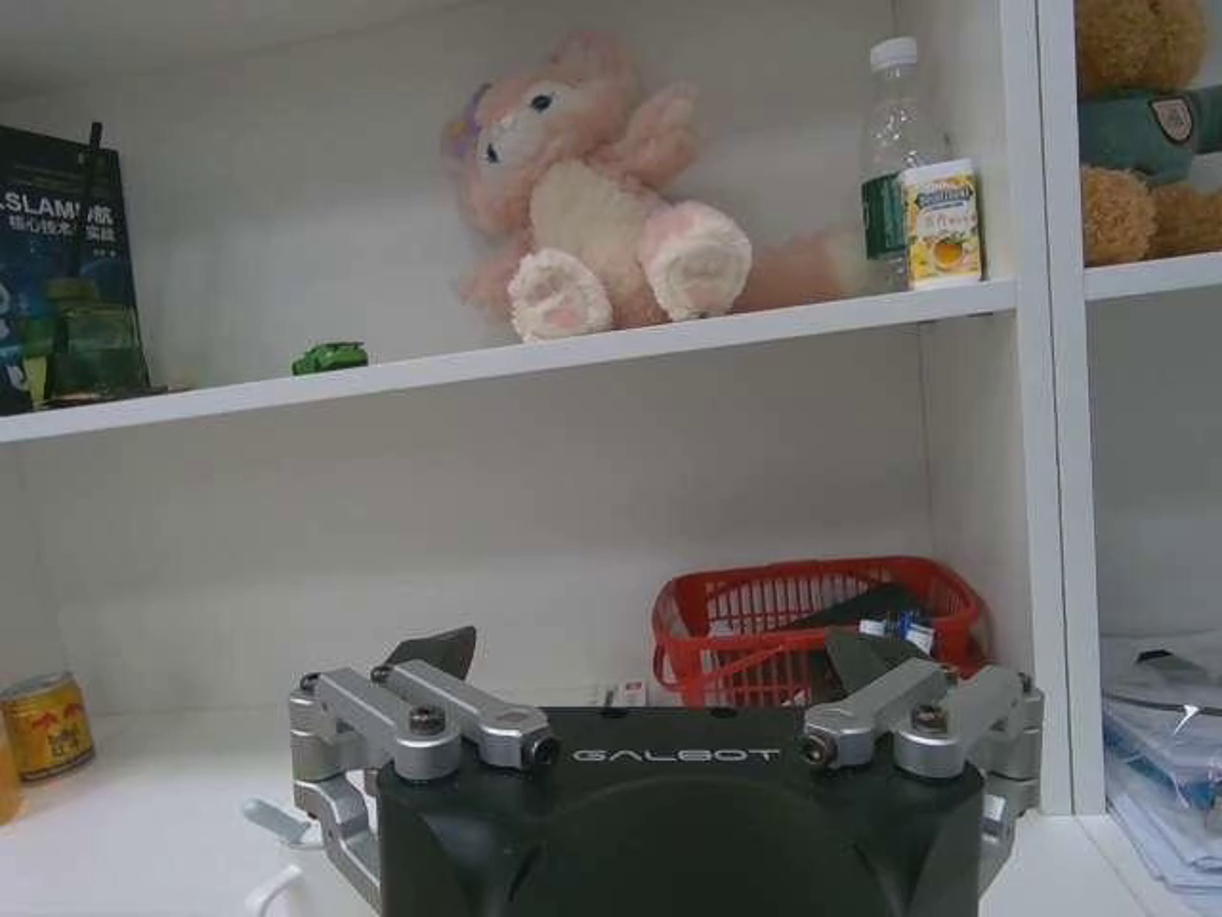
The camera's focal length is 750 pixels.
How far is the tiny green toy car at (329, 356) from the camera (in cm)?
61.3
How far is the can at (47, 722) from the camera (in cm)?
72.7
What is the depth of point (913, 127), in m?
0.53
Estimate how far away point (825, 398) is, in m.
0.69
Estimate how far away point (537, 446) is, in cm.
74.2
